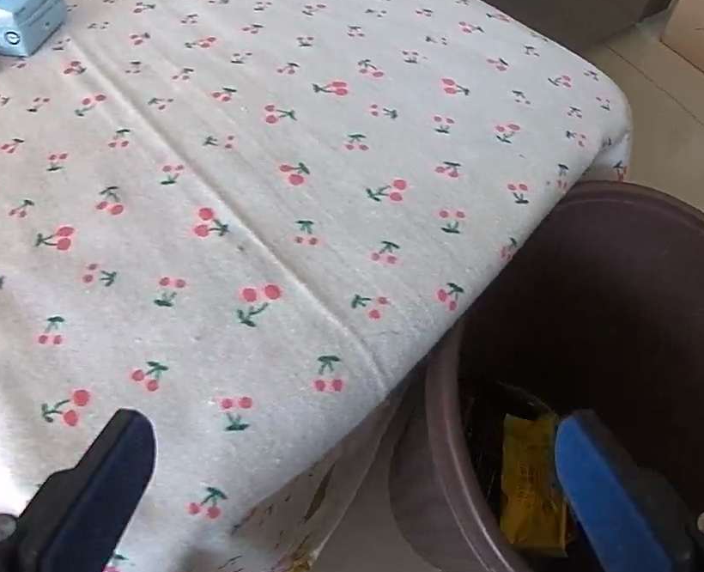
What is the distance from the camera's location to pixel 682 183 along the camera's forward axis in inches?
27.60

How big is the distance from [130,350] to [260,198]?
0.081 meters

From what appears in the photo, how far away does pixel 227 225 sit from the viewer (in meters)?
0.202

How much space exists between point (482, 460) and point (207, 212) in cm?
33.8

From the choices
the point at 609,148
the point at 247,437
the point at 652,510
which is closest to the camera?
the point at 652,510

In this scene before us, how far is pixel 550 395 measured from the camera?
0.479 m

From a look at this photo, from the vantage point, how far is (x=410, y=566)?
42.7cm

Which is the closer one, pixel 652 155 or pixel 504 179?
pixel 504 179

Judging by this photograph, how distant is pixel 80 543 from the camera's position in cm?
7.3

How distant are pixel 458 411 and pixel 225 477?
3.90 inches

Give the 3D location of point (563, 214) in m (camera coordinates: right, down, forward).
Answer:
(0.121, -0.041, 0.284)

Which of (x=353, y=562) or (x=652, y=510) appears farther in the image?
(x=353, y=562)

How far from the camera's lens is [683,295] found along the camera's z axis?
0.317m

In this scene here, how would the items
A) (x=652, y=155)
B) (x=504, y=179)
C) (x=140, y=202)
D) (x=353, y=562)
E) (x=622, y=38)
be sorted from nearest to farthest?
1. (x=140, y=202)
2. (x=504, y=179)
3. (x=353, y=562)
4. (x=652, y=155)
5. (x=622, y=38)

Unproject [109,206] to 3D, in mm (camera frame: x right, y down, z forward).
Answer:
(-101, -33, 202)

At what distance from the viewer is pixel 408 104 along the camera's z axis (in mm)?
255

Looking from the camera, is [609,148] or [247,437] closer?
[247,437]

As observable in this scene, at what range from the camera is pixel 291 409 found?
6.52 inches

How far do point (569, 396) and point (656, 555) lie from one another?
43.4 cm

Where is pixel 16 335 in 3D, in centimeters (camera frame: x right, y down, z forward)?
(-12.4, 1.9, 16.6)

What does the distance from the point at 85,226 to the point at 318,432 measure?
0.124 metres

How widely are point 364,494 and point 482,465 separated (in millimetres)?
110

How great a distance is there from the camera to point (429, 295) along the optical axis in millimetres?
194
